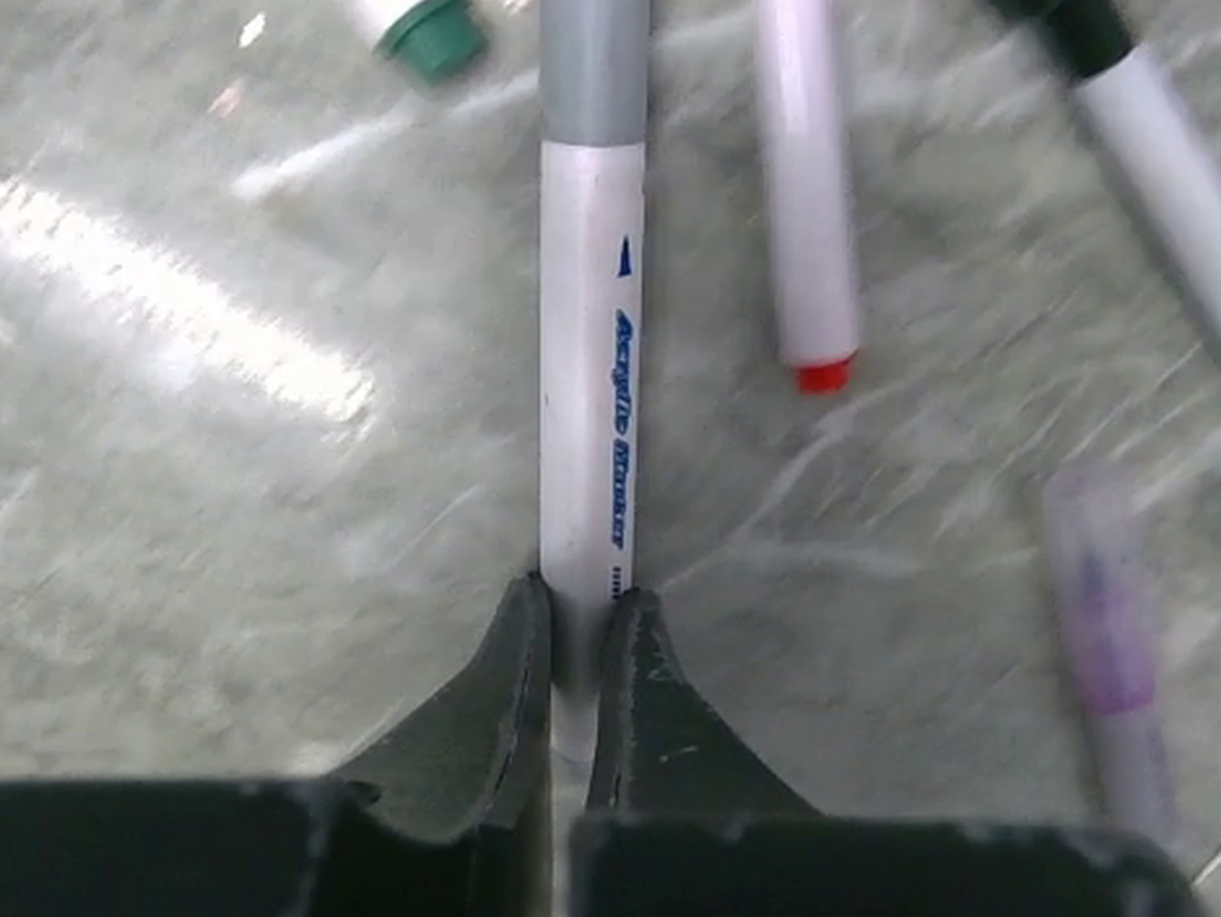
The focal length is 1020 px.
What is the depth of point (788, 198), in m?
0.13
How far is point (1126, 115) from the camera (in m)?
0.13
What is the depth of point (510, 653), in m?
0.11
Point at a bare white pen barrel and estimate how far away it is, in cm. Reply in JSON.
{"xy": [811, 263], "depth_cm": 12.9}
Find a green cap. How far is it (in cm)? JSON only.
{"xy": [437, 40], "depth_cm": 11.8}
